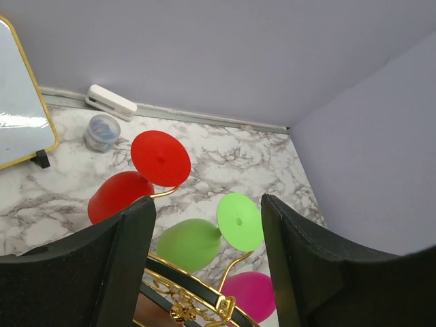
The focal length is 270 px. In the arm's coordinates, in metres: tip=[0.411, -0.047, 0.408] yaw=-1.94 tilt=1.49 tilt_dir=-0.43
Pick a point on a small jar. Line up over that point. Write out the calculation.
Small jar: at (103, 131)
Spot straight below the gripper: (65, 293)
Gap right in the picture ≈ -0.024 m, after correcting for the viewing angle (in raw pixels, the point is right of the landing spot)
Gap up in the picture ≈ 0.272 m
Picture right, in the arm's axes = (cos(yaw), sin(yaw)) = (cos(-1.94), sin(-1.94)) = (-0.361, -0.933)
Picture up, in the arm's axes = (-sin(yaw), cos(yaw)) = (0.933, -0.361)
Move = gap right × picture right + gap up × picture up = -0.024 × (-0.361, -0.933) + 0.272 × (0.933, -0.361) = (0.262, -0.076) m
Goal = tip + move = (0.411, -0.047) + (0.262, -0.076) = (0.673, -0.123) m
Distance to move = √(0.262² + (-0.076)²) = 0.273 m
Lined up before the move (within 0.02 m)? 0.273 ≥ 0.02, so no
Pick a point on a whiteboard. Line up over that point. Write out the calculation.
Whiteboard: at (20, 116)
Spot straight below the gripper: (65, 293)
Gap right in the picture ≈ -0.146 m
Gap up in the picture ≈ 0.237 m
Picture right, in the arm's axes = (cos(yaw), sin(yaw)) = (cos(-1.94), sin(-1.94)) = (-0.361, -0.933)
Picture up, in the arm's axes = (-sin(yaw), cos(yaw)) = (0.933, -0.361)
Move = gap right × picture right + gap up × picture up = -0.146 × (-0.361, -0.933) + 0.237 × (0.933, -0.361) = (0.274, 0.051) m
Goal = tip + move = (0.411, -0.047) + (0.274, 0.051) = (0.685, 0.004) m
Distance to move = √(0.274² + 0.051²) = 0.279 m
Lined up before the move (within 0.02 m)? 0.279 ≥ 0.02, so no
